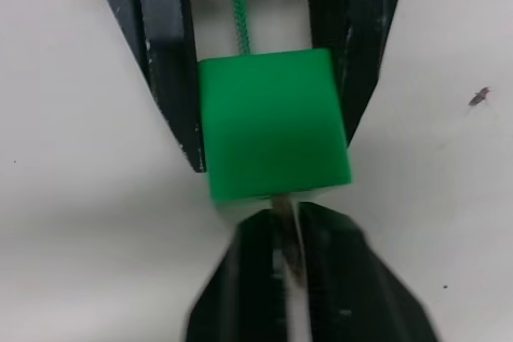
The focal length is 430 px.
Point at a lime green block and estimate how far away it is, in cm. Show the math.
Position in the image: (272, 124)
Opposite edges: (264, 54), (281, 194)
Size in pixels = sqrt((281 - 264)**2 + (194 - 54)**2) = 141 px
True size ~ 2.9 cm
Depth = focal length * true size / size in pixels = 430 * 2.9 / 141 = 8.8 cm
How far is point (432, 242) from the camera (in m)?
0.115
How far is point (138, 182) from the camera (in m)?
0.110
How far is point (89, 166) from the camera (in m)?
0.109
